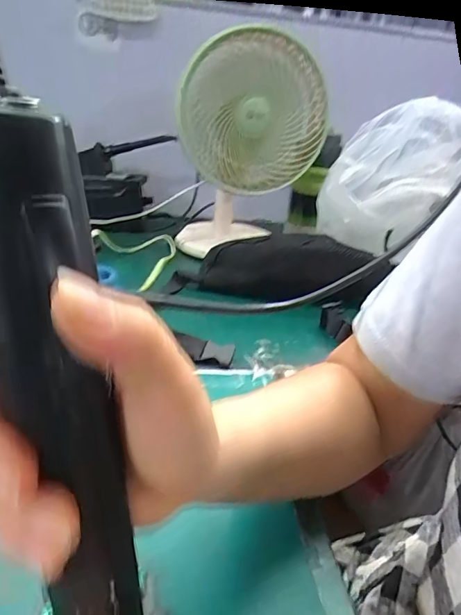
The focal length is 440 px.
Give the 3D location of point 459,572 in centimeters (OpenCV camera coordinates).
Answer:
(13.4, 15.5, 25.6)

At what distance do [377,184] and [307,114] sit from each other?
0.154 meters

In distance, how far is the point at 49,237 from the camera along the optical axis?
0.461 ft

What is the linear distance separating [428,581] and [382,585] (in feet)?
0.230

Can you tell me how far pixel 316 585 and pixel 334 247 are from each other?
0.465m

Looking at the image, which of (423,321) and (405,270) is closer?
(423,321)

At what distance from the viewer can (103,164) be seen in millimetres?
802

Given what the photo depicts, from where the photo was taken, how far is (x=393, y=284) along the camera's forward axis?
1.066 ft

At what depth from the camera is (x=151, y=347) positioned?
0.127 m

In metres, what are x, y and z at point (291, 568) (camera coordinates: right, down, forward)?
(0.038, 0.161, 0.269)

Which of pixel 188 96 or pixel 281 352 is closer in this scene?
pixel 281 352

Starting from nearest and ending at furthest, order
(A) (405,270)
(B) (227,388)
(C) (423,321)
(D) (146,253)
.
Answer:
(C) (423,321) < (A) (405,270) < (B) (227,388) < (D) (146,253)

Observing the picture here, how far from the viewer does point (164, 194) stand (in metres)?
0.922

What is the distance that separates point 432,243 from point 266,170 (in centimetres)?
43.4

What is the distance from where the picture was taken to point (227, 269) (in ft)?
2.082

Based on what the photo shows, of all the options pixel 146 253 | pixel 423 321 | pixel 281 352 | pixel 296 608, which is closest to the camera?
pixel 296 608

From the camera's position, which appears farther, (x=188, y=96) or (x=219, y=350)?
(x=188, y=96)

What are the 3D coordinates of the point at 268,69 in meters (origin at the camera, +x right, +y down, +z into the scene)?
(0.055, -0.346, 0.634)

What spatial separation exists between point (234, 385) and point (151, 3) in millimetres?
732

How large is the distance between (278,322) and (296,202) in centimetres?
33.6

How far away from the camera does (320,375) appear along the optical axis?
32.4 cm

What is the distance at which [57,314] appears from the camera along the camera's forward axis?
0.115m

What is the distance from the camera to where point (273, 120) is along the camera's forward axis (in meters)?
0.654
